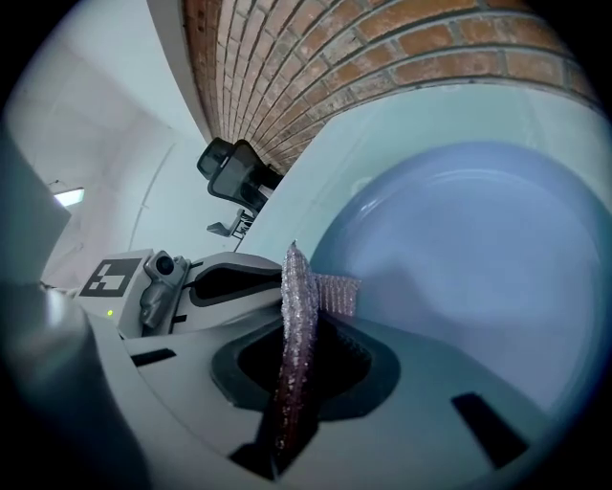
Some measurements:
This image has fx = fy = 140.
the point at x=197, y=187 z-depth ... 2105 mm
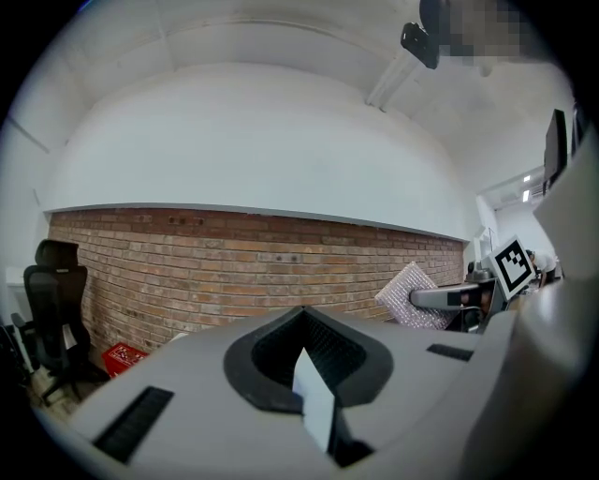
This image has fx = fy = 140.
the point at x=241, y=195 z-depth ... 608 mm
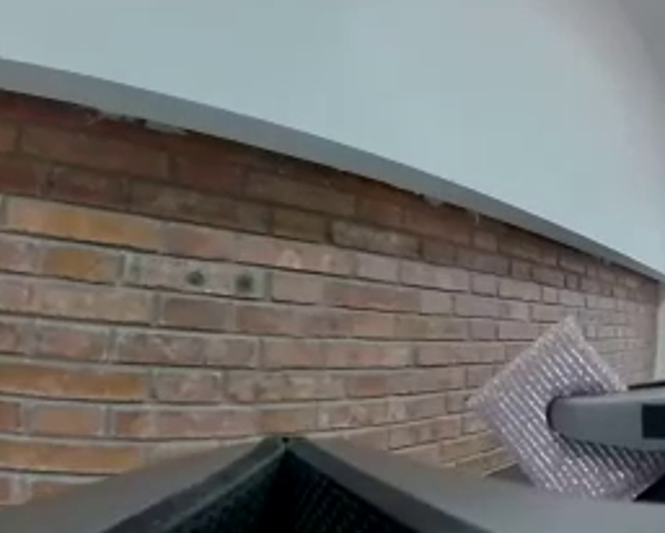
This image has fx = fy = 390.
the point at x=71, y=120 z-depth ... 481 mm
